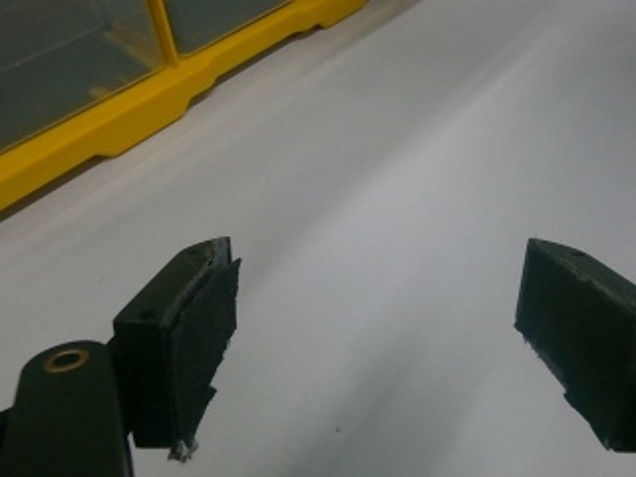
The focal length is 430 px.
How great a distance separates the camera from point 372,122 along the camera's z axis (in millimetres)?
272

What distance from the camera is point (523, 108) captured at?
28.1 cm

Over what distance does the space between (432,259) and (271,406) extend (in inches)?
4.02

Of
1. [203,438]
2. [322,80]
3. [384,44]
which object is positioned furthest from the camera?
[384,44]

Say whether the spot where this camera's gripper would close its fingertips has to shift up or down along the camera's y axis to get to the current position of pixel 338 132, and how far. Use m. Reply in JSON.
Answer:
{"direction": "up", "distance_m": 0.073}

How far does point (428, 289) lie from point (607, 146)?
16.4 centimetres

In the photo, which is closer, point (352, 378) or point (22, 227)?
point (352, 378)

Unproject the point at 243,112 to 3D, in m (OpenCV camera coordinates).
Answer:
(-0.047, -0.080, 0.277)

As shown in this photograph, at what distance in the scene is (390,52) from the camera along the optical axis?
12.54 inches

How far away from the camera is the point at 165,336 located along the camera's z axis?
2.68 inches

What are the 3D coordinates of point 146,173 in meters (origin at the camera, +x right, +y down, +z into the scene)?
(-0.096, -0.036, 0.246)

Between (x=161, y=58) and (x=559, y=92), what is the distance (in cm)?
26.2

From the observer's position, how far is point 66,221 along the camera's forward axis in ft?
0.741

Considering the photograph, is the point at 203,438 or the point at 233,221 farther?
the point at 233,221

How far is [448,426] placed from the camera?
0.166 meters

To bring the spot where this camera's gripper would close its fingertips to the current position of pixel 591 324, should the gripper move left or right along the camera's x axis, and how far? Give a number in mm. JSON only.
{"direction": "right", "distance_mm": 35}

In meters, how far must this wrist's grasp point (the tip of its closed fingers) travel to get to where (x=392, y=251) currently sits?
0.104

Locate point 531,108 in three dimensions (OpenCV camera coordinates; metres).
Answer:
(0.143, -0.087, 0.281)

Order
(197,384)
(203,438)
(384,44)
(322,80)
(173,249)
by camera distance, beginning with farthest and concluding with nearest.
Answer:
(384,44) → (322,80) → (173,249) → (203,438) → (197,384)

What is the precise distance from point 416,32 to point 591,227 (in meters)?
0.205

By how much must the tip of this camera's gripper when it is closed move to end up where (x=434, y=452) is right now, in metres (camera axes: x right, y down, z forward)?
(0.029, 0.073, 0.048)

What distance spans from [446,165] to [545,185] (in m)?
0.058

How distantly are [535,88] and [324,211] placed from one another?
18.7 cm

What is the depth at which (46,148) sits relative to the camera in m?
0.223

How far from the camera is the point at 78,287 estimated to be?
20.4cm

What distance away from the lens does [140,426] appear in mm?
71
